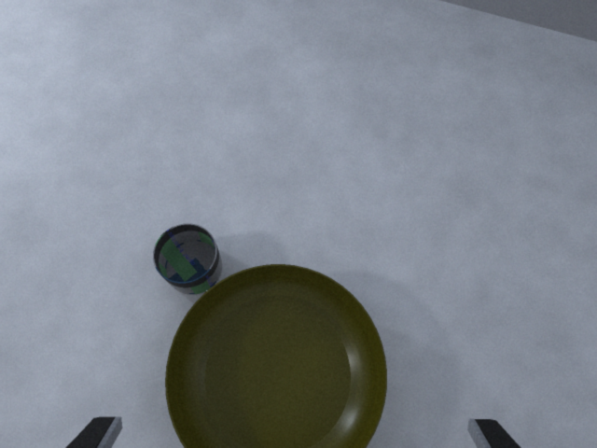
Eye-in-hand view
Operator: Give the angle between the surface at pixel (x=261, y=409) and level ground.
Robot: 0 deg.
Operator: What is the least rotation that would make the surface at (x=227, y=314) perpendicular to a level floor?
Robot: 55 deg.
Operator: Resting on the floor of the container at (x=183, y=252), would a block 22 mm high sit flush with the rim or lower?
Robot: Yes.
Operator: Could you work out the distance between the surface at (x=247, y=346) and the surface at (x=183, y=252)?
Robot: 106 mm.
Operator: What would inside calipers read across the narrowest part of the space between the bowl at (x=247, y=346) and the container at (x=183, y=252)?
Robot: 13 mm.
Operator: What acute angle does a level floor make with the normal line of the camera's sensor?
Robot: 66 deg.
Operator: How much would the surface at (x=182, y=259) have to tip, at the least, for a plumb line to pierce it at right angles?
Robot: 0 deg.
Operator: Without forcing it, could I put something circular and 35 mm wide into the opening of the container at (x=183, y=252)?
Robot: Yes.
